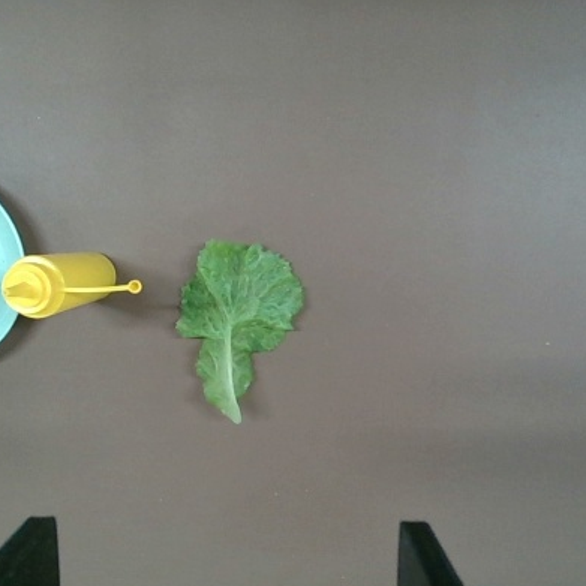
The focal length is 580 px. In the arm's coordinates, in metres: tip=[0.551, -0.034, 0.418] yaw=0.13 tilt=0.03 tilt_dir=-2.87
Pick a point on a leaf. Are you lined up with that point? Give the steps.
Leaf: at (243, 297)
Going straight down, the gripper lands at: (270, 333)
Error right in the picture ≈ -0.025 m
Error up in the picture ≈ 0.037 m
Picture right, in the arm's axes = (cos(yaw), sin(yaw)) = (cos(0.13), sin(0.13)) = (0.992, 0.130)
Picture up, in the arm's axes = (-sin(yaw), cos(yaw)) = (-0.130, 0.992)
Move = error right × picture right + error up × picture up = -0.025 × (0.992, 0.130) + 0.037 × (-0.130, 0.992) = (-0.030, 0.033) m
New position = tip + move = (0.551, -0.034) + (-0.030, 0.033) = (0.521, -0.001) m
Length of the move = √((-0.030)² + 0.033²) = 0.045 m
Lined up (within 0.02 m)? 0.045 ≥ 0.02, so no
